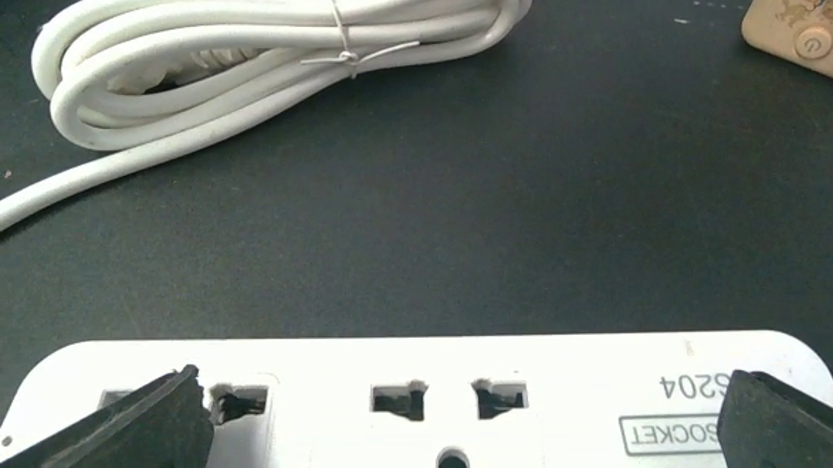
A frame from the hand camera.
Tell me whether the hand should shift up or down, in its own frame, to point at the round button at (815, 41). Up
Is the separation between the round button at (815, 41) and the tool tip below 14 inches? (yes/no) Yes
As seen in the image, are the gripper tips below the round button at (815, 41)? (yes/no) Yes
